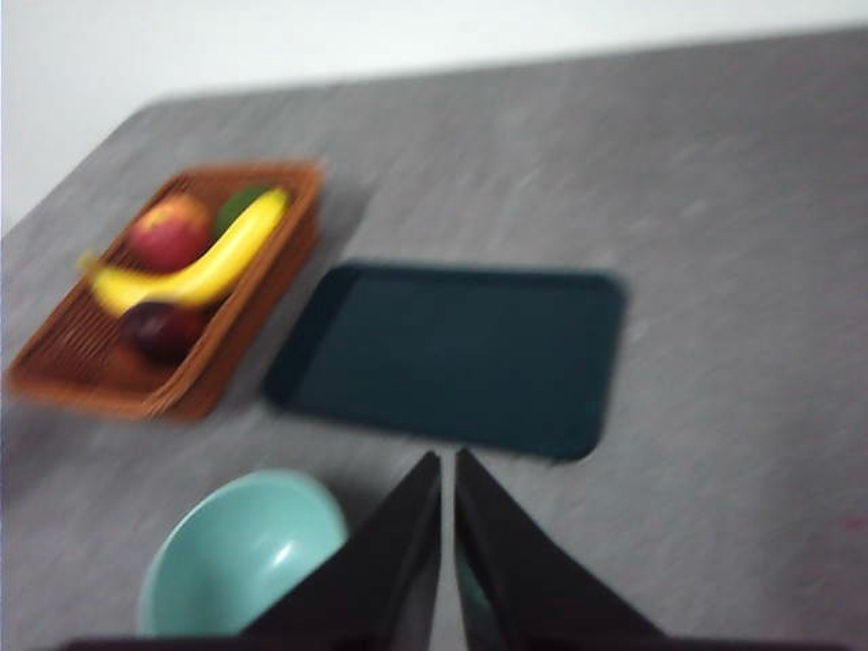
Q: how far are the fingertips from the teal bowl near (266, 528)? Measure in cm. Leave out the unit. 30.0
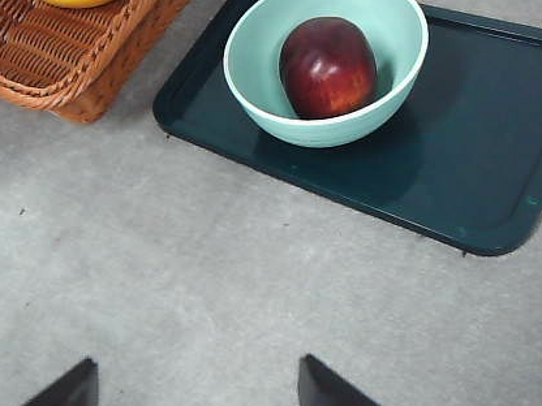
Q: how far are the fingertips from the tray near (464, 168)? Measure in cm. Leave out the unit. 28.7
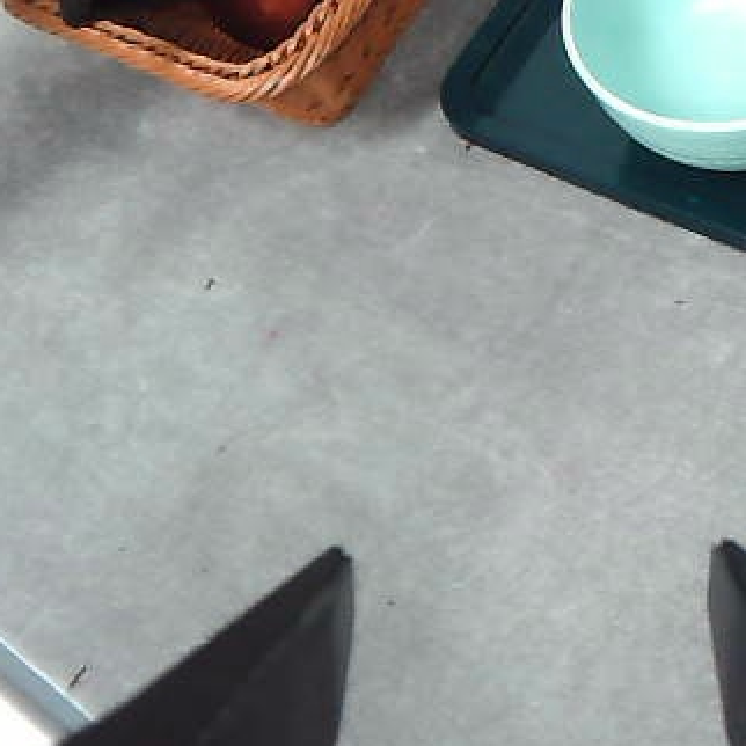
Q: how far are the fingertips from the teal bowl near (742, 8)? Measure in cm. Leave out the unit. 33.1
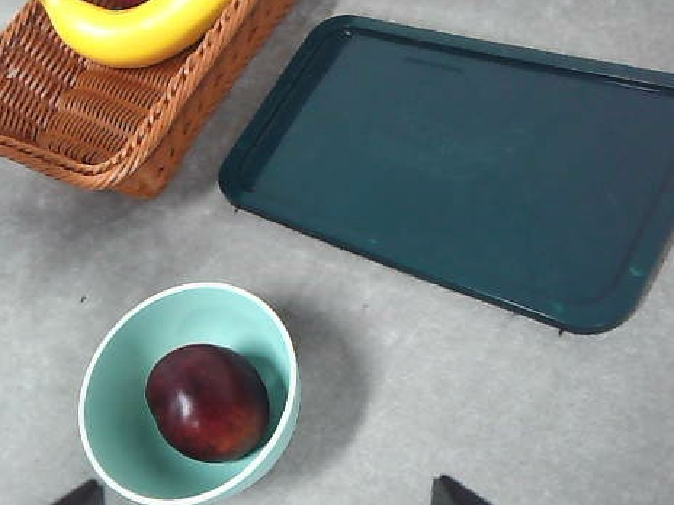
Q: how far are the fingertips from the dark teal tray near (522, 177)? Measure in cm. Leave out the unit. 31.2
